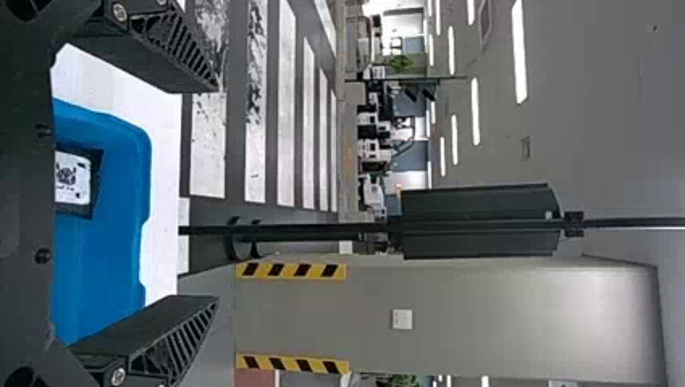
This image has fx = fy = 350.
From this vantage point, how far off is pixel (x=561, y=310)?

216.1 cm

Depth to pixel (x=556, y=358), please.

213.6 cm

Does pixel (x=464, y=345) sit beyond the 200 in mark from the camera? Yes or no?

no

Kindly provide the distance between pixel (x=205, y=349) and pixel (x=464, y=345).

158.9 cm

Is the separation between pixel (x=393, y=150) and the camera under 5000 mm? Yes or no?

no

